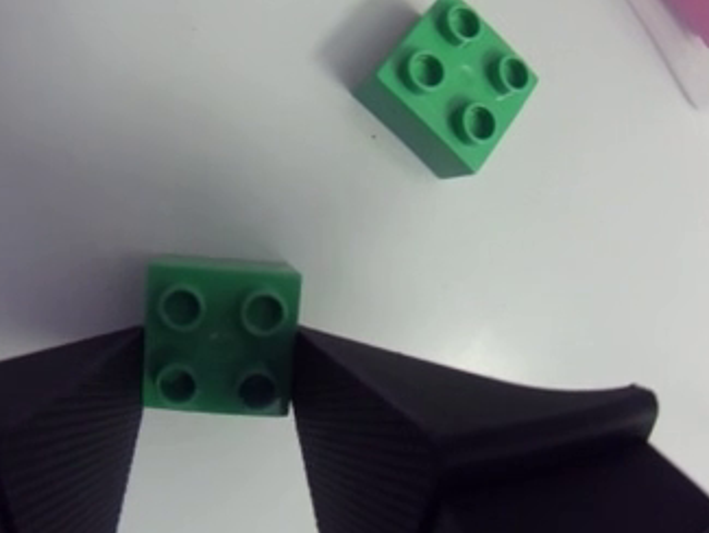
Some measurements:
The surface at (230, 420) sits 0.118m from the camera.
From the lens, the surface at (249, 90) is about 0.111m away.
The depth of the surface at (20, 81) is 0.095m.
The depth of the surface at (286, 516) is 0.126m.
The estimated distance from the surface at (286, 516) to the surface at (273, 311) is 0.068m.
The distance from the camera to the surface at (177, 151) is 0.108m.
